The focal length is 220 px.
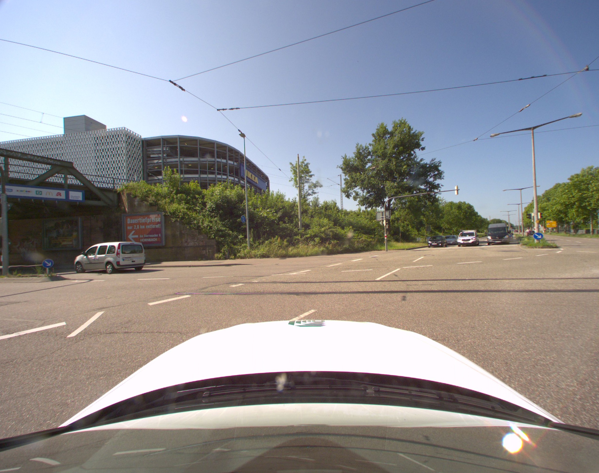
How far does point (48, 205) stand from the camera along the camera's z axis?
1937cm

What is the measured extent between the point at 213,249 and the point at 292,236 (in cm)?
699

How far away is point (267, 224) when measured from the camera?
2077cm

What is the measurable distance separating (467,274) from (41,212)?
34.9m

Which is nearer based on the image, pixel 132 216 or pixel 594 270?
pixel 594 270

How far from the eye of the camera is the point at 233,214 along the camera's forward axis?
2276 centimetres

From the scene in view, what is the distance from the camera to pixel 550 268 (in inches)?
325

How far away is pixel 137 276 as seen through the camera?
1145 cm

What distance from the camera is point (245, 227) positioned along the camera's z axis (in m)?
21.2

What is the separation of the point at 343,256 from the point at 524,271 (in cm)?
1101

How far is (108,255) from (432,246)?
30.6m

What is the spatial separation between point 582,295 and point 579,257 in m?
9.42

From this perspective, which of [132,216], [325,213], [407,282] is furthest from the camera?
[325,213]

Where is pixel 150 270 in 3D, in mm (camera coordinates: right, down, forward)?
(-9762, 2196, 14311)

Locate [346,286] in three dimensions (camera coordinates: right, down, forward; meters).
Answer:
(1.28, 1.51, 6.68)

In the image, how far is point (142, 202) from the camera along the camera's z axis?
19.3 metres

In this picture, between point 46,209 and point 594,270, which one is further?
point 46,209

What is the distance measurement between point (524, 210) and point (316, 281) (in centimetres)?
5721

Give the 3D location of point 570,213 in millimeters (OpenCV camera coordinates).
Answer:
(60595, -4848, 50966)

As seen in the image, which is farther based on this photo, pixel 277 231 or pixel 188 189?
pixel 188 189

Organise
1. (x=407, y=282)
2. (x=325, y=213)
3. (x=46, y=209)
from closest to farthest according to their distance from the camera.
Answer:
(x=407, y=282), (x=46, y=209), (x=325, y=213)

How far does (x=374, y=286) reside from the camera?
647 centimetres

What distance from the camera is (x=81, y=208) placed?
21.5 metres
